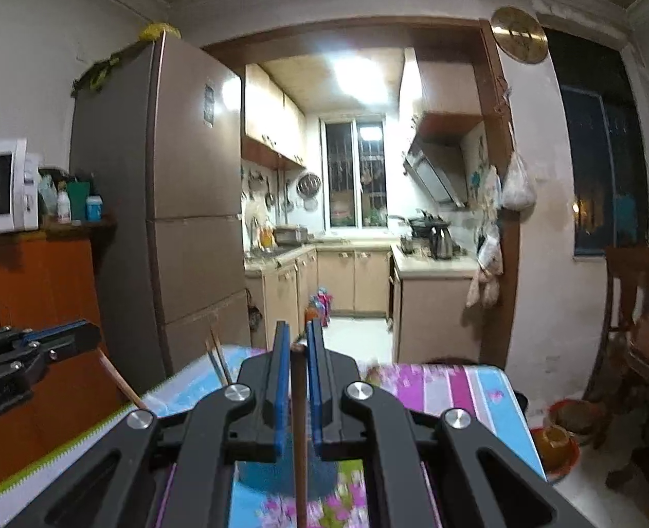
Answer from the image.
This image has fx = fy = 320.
Question: Please tell me whether the spot at pixel (505, 273) or the lit kitchen located at (349, 223) is farther from the camera.
Answer: The lit kitchen located at (349, 223)

Question: What's the camera depth reading for the refrigerator located at (174, 203) (metres)?
Answer: ~0.98 m

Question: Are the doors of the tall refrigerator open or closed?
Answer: Closed

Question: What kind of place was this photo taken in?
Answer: It was taken inside a home, looking over a table into a kitchen.

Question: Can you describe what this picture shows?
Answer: A black gripper with blue-edged fingers holds a thin brown stick above a table with a colorful floral cloth, with a tall fridge and a brightly lit kitchen behind it.

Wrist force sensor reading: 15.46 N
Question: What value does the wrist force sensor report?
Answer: The wrist force sensor reports 15.46 N.

